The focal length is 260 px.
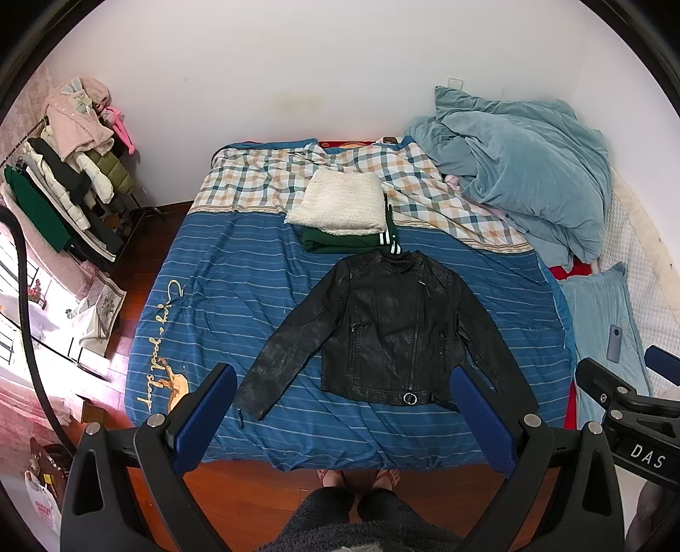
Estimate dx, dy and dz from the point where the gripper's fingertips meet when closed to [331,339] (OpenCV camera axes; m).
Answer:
(-0.032, 0.120, 0.618)

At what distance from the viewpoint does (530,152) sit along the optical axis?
2.232 ft

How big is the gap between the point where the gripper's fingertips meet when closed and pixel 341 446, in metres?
0.58

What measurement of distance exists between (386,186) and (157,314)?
105.0 centimetres

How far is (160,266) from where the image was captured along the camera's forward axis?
144.0cm

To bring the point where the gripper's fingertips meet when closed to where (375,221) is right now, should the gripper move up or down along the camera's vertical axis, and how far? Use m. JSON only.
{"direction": "up", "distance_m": 0.255}

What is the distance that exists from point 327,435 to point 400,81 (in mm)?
1508

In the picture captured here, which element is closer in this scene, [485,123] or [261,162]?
[485,123]

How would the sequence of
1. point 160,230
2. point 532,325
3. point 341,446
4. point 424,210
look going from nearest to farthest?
1. point 341,446
2. point 532,325
3. point 424,210
4. point 160,230

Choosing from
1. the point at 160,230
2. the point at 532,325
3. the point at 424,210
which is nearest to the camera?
the point at 532,325

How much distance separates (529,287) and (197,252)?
1.31 metres

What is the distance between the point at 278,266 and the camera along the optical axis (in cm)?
88.3

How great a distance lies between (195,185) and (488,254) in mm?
1875

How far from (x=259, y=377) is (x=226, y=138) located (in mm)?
1384

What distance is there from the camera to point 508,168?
74.4 cm

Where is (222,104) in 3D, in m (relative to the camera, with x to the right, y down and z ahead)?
(-0.676, -1.027, 1.079)

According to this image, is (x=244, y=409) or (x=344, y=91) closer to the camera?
(x=244, y=409)

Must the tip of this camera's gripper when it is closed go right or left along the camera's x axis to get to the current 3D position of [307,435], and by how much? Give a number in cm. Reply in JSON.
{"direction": "left", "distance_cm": 8.9}

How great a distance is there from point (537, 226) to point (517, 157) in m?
0.31

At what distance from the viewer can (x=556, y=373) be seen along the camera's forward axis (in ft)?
2.02

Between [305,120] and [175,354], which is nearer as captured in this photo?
[175,354]

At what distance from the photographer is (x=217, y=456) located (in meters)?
0.58

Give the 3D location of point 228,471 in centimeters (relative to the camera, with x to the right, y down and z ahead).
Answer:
(-51.5, 83.2, 86.3)

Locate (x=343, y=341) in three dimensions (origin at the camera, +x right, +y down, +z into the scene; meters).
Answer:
(0.003, 0.159, 0.748)

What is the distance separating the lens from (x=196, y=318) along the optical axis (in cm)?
77.3

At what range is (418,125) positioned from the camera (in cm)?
109.3

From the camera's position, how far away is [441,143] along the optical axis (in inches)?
39.69
